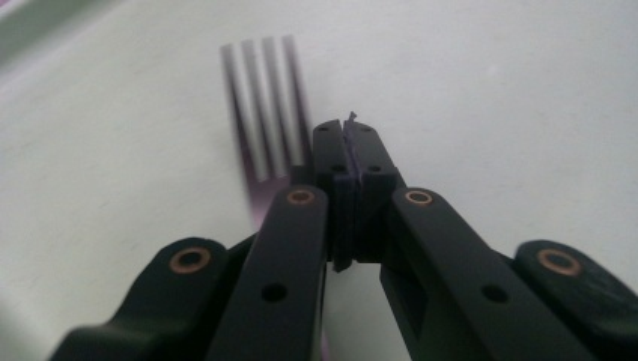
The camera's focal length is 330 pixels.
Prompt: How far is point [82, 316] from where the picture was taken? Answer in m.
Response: Looking through the camera, point [82, 316] is about 0.095 m away.

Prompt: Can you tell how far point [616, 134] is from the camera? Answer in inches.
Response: Seen from the camera, point [616, 134] lies at a depth of 4.8 in.

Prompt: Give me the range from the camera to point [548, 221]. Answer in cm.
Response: From where the picture was taken, point [548, 221] is about 11.7 cm away.

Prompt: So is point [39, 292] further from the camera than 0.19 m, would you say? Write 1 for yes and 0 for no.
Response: 0

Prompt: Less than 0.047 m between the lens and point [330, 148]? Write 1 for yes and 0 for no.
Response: 0

